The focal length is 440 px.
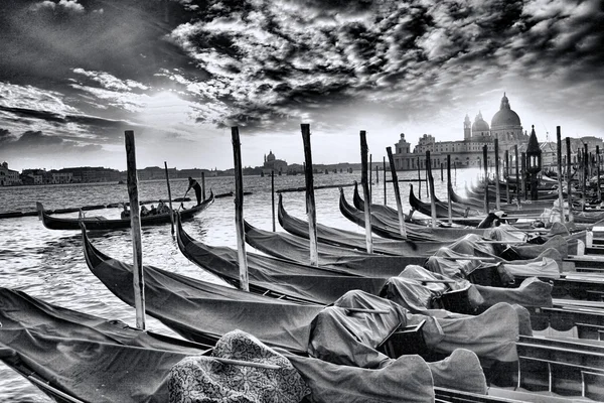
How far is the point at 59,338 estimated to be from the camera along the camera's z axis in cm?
417

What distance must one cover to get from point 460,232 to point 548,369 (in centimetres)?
699

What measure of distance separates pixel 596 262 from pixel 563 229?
5.68 ft

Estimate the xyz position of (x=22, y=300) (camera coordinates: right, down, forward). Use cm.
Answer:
(-321, 114, 509)

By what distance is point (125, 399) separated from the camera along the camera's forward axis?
134 inches

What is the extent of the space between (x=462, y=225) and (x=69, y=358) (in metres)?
13.2

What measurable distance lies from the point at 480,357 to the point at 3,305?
506cm

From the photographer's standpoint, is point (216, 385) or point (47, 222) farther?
point (47, 222)

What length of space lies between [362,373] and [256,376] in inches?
27.6

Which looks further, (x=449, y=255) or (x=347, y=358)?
(x=449, y=255)

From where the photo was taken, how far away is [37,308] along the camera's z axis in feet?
16.4

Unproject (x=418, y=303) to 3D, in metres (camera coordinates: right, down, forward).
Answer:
(1.23, 1.08, 4.70)

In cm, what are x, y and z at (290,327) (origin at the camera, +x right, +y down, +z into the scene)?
(-12, 128, 450)

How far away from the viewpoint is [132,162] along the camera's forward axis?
5832 millimetres

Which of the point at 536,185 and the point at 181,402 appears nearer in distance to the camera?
the point at 181,402

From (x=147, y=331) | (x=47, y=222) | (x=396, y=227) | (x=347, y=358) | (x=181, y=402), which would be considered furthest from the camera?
(x=47, y=222)

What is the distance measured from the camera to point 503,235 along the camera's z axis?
26.3ft

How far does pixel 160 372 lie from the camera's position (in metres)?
3.55

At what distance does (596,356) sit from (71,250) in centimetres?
1667

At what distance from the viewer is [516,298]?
15.6 ft

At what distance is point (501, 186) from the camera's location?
26.1 metres

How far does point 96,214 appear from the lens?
104 feet

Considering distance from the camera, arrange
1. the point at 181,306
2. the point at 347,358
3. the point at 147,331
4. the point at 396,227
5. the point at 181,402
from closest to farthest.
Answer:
the point at 181,402, the point at 347,358, the point at 147,331, the point at 181,306, the point at 396,227
